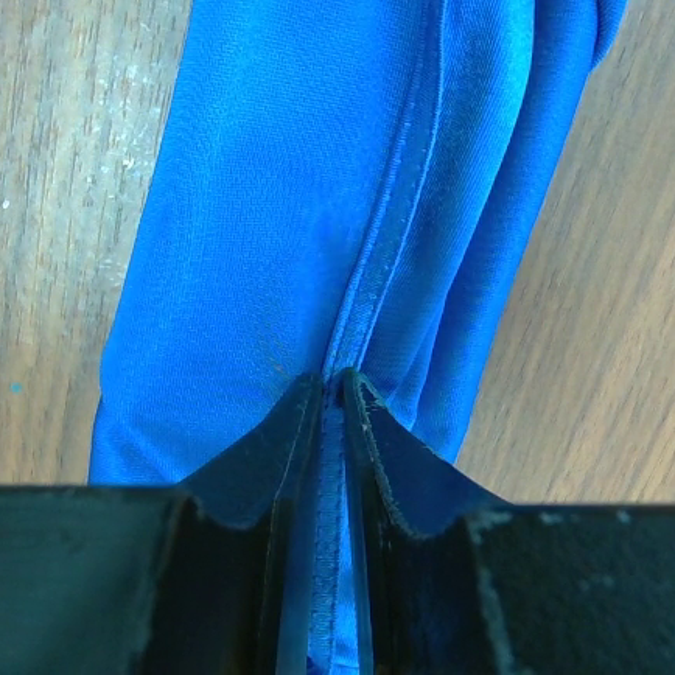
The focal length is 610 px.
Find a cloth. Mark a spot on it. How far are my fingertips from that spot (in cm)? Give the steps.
Where the fingertips would meet: pixel (327, 385), depth ≈ 14.9 cm
Cloth: pixel (380, 83), depth ≈ 12.6 cm
Ahead = object depth - fingertip depth = 12.6 - 14.9 = -2.3 cm
Right of the fingertips ≈ 1.1 cm
Down from the fingertips ≈ -6.5 cm
Distance = sqrt(ahead^2 + right^2 + down^2) = sqrt((-2.3)^2 + 1.1^2 + (-6.5)^2) = 7.0 cm
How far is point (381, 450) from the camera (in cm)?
9.8
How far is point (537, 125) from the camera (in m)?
0.128
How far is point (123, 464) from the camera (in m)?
0.156
